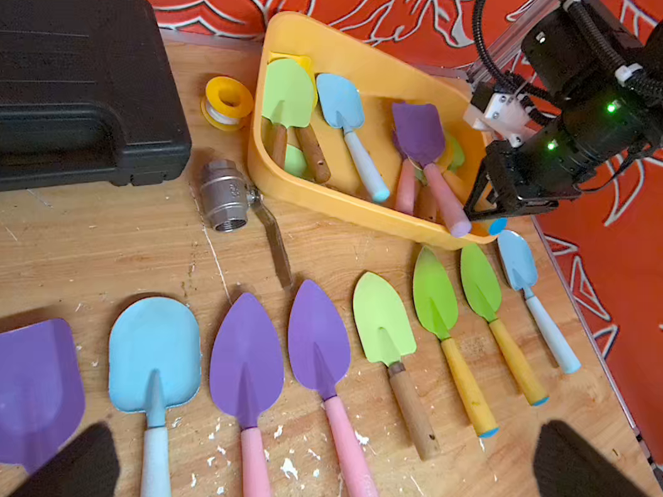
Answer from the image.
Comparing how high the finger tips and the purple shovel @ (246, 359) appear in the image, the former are lower.
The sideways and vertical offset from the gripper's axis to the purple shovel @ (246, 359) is 7.2 cm to the left and 21.7 cm down.
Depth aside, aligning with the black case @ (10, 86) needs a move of 25.6 cm to the left and 1.2 cm up.
